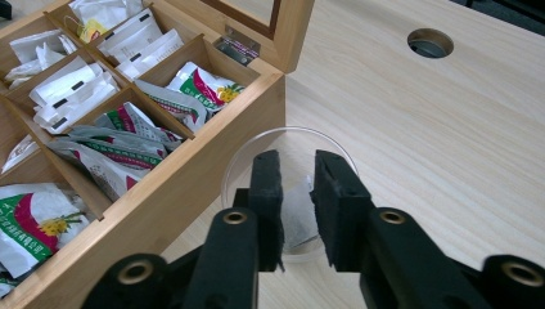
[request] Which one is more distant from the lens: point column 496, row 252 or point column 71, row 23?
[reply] Point column 71, row 23
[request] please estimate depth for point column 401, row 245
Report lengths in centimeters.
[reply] 6.1 cm
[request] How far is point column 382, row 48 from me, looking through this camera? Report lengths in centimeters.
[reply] 31.4 cm
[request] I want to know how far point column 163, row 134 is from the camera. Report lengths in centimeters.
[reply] 18.5 cm
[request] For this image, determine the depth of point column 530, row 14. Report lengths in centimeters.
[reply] 107.4 cm
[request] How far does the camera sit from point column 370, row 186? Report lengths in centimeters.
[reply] 23.7 cm
